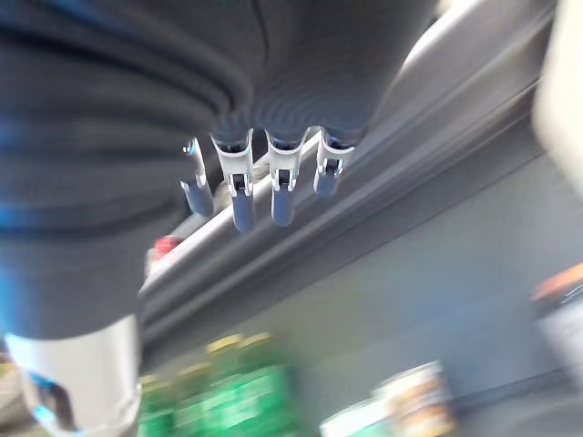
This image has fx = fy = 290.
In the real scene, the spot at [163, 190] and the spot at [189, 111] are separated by 1.9 cm, point to point.
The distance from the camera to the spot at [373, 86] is 7.1 cm.
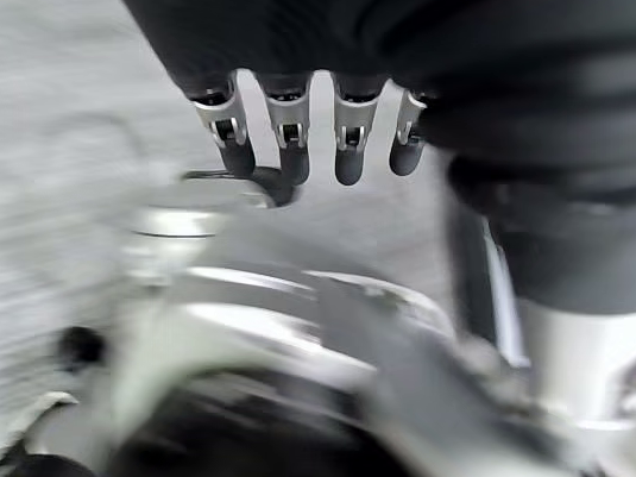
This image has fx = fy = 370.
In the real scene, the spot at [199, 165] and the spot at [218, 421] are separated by 51.8 cm, point to point.
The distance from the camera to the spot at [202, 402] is 11.8 cm.
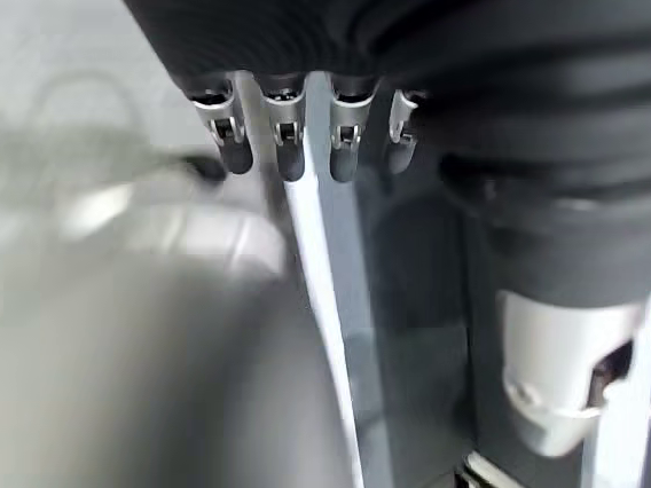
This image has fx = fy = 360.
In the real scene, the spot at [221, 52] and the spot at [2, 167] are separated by 55.4 cm, point to point.
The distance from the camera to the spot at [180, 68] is 10.2 cm.
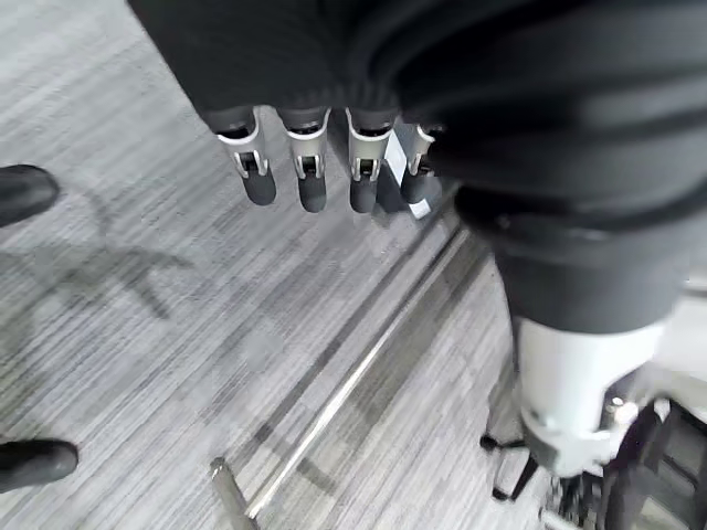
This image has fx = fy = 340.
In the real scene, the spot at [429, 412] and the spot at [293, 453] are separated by 58.1 cm, point to point.
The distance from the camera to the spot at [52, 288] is 48.7 cm.
